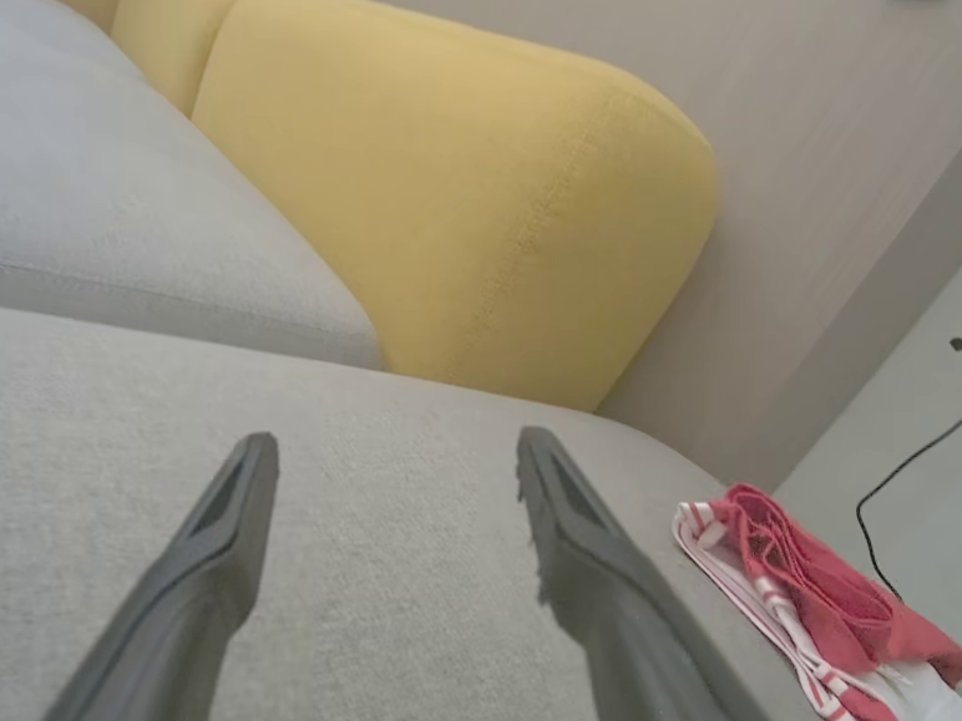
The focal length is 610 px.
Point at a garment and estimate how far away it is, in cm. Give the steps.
Position in the image: (866, 629)
Edges: (809, 630), (856, 571)
Apparent span = √((856 − 809)² + (630 − 571)²) = 75 px
True span ≈ 4.2 cm
Depth = focal length × true span / apparent span = 610 × 4.2 / 75 = 34.2 cm
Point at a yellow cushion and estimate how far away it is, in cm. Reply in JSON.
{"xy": [484, 168], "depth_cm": 63.1}
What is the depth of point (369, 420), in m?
0.351
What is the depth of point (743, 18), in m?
0.754
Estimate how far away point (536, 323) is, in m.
0.657
